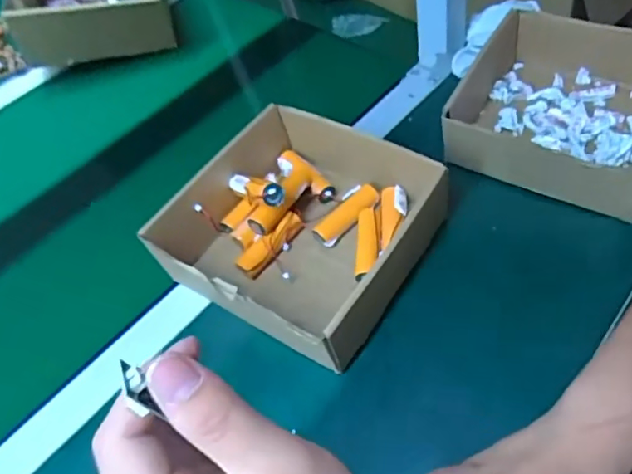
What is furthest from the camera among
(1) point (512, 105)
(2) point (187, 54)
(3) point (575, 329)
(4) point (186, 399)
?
(2) point (187, 54)

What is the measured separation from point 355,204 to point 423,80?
0.218m

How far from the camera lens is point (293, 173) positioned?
0.543 m

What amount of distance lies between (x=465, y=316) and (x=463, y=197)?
0.408 feet

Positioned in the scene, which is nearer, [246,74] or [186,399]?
[186,399]

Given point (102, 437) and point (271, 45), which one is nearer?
point (102, 437)

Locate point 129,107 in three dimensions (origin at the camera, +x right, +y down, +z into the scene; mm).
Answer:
(-258, -185, 827)

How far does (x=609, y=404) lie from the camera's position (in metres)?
0.327

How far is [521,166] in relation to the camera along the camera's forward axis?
46.1 cm

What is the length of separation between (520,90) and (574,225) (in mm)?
178

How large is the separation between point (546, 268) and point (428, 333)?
0.127 m

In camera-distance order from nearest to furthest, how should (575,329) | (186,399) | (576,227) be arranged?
(186,399) → (575,329) → (576,227)

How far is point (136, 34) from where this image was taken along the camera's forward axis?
772 millimetres

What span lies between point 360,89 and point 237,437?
2.531ft

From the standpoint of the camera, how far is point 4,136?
0.781 metres

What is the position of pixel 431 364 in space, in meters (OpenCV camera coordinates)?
(0.097, 0.106, 0.428)

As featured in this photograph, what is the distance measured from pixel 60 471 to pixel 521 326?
1.242 feet

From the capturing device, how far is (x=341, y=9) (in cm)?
227.8

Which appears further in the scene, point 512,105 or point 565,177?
point 512,105

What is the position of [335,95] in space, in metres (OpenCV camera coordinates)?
(0.040, -0.238, 0.915)

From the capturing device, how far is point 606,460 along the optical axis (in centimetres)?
30.7

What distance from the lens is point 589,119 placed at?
510mm

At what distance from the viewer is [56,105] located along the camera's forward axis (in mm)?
791
